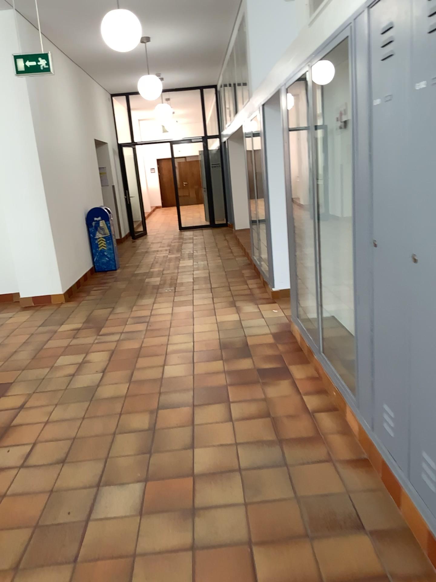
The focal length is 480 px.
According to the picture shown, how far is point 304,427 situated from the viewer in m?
2.92

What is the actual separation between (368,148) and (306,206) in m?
1.93

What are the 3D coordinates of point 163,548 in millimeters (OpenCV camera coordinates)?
(-230, 1131, 2080)

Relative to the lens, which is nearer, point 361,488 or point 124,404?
point 361,488

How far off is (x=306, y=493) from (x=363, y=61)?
2008mm

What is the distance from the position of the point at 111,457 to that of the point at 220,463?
642 mm

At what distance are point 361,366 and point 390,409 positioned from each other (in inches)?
15.9

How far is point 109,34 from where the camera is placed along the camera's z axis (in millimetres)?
4742

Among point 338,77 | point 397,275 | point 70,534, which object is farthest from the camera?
point 338,77

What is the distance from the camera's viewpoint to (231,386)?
11.6 ft

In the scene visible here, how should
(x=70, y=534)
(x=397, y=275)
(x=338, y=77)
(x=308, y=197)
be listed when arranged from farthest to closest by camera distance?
(x=308, y=197) > (x=338, y=77) > (x=70, y=534) > (x=397, y=275)

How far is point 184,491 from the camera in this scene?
243 centimetres

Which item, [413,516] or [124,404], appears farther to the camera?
[124,404]

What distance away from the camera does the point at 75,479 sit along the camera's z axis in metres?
2.60

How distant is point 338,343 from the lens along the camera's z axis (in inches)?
146

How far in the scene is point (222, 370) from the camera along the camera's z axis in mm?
3834

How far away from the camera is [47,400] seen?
3.58 meters

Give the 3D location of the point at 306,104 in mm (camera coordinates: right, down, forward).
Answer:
(718, -1442, 3879)

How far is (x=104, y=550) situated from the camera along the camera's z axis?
2.09 metres

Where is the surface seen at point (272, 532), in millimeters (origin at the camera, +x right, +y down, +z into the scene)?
(243, 1081, 2115)

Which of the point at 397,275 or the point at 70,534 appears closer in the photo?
the point at 397,275

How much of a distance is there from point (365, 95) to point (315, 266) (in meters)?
2.39

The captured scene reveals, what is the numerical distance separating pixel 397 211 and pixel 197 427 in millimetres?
1814
